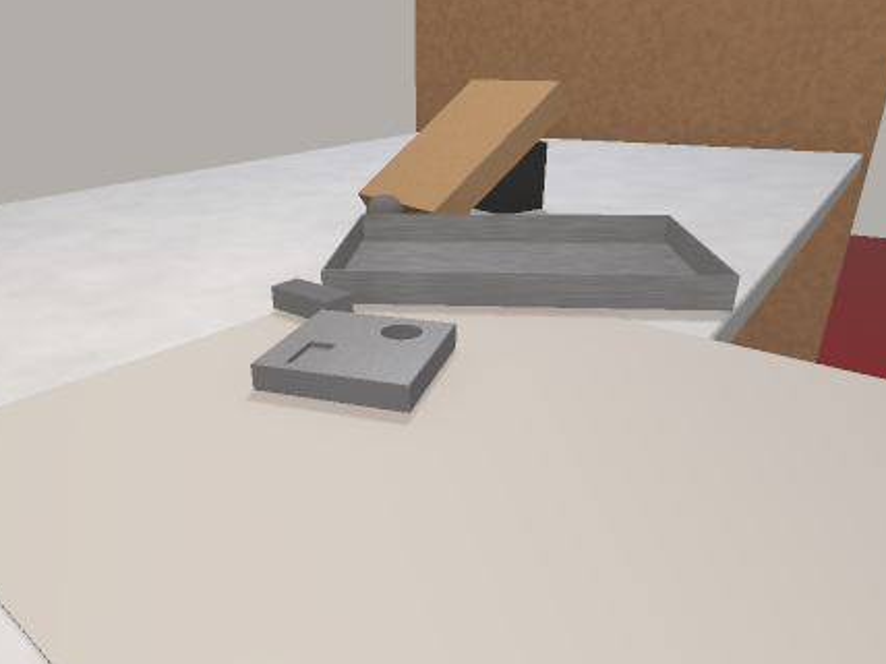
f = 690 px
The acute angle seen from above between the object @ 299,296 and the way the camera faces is 53°.
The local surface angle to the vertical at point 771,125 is 0°.
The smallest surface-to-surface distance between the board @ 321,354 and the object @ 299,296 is 0.012 meters.
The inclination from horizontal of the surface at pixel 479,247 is 1°.
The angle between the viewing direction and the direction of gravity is 69°.
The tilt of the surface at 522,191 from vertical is 0°.
